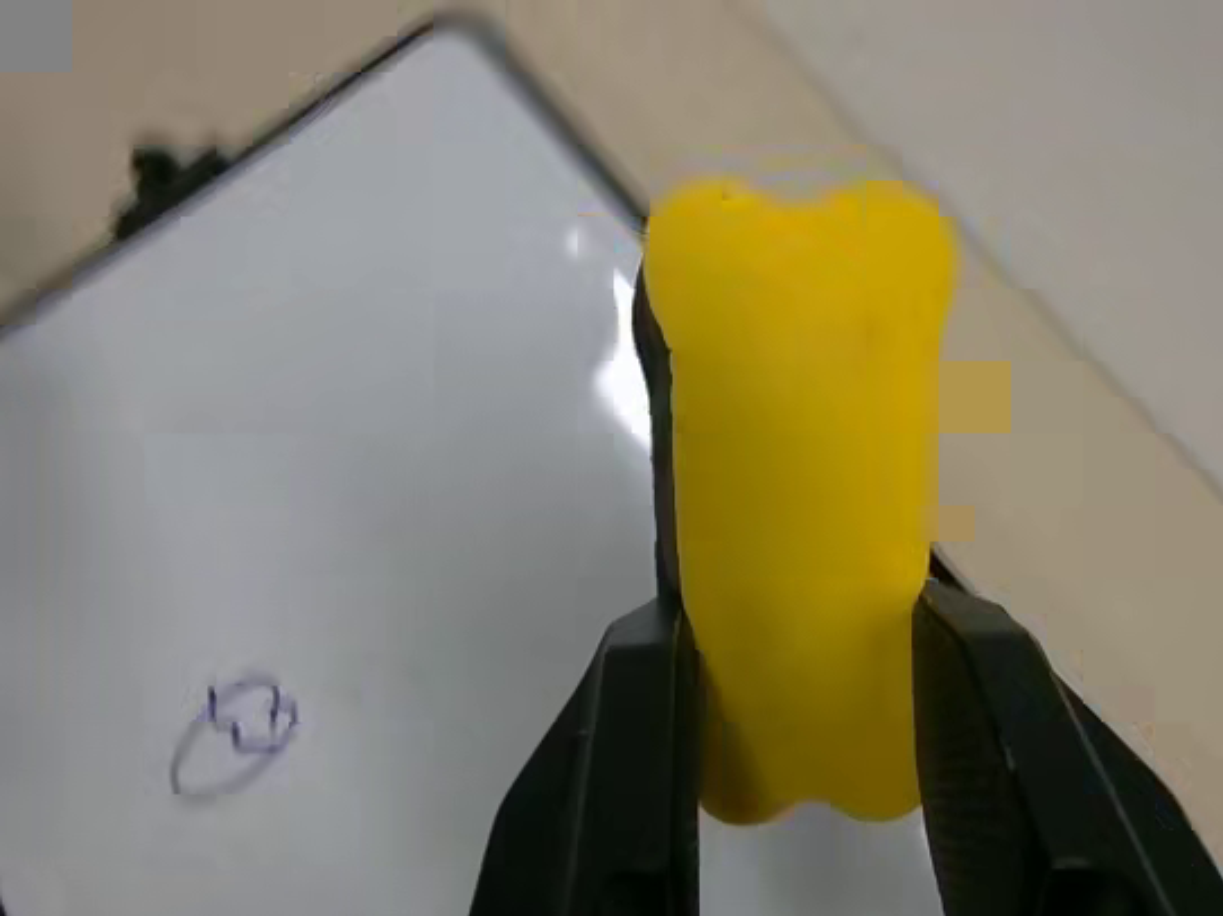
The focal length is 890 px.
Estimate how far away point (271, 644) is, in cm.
18.8
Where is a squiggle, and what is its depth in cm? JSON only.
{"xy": [238, 734], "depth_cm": 18.5}
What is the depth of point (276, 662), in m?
0.187
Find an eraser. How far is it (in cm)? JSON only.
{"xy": [799, 486], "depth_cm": 9.0}
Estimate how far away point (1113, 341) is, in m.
0.207
